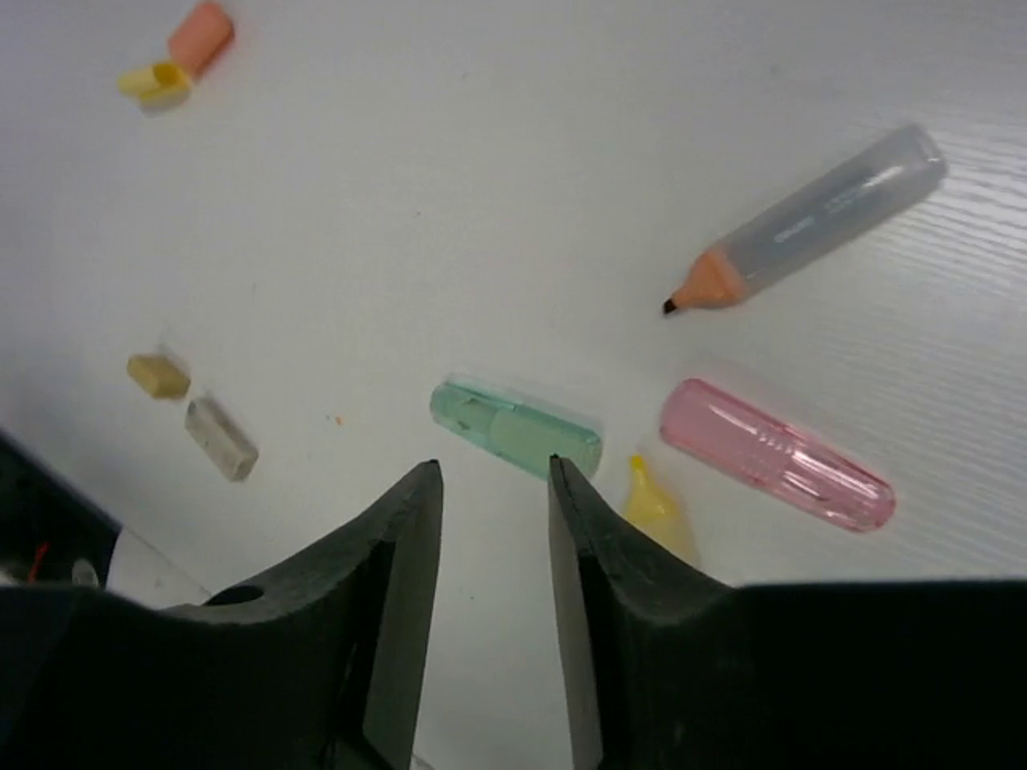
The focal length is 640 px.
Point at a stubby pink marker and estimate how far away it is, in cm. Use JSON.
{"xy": [703, 424], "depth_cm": 24.4}
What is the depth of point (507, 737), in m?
0.293
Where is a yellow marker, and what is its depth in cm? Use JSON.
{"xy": [653, 512], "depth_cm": 25.1}
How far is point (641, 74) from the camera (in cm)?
25.8
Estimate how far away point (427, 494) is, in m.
0.121
